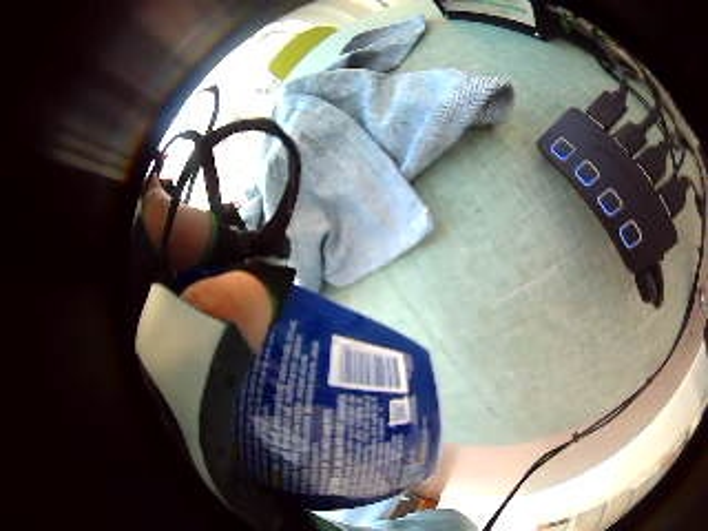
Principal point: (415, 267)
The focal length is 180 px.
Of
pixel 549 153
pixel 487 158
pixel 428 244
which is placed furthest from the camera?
pixel 428 244

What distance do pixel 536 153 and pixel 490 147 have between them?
31mm

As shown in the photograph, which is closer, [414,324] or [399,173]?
[399,173]

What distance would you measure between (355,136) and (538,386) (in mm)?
250

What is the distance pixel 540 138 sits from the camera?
6.9 centimetres

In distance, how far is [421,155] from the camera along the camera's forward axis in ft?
0.333

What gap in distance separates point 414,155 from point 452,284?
91mm

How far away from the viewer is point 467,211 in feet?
0.368

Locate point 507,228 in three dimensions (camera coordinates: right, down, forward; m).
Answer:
(0.059, -0.025, 0.103)

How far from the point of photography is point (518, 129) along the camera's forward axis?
8.3 cm

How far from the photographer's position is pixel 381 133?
10.0 centimetres

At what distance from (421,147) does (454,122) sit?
0.087ft

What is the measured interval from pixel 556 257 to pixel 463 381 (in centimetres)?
12.9

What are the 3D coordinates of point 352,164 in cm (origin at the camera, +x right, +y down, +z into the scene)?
(-4.5, -7.5, 11.4)

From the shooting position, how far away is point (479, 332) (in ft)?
0.415

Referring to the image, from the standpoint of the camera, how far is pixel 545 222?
0.300ft

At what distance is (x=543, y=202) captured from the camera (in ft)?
0.293

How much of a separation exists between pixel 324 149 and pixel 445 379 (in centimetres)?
22.2

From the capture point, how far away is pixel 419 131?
0.090 m

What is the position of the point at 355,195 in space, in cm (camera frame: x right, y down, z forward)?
(-4.4, -5.3, 12.3)

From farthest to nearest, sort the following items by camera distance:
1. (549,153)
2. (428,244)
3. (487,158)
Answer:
1. (428,244)
2. (487,158)
3. (549,153)

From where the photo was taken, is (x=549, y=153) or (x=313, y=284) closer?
(x=549, y=153)

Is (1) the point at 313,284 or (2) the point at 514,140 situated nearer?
(2) the point at 514,140
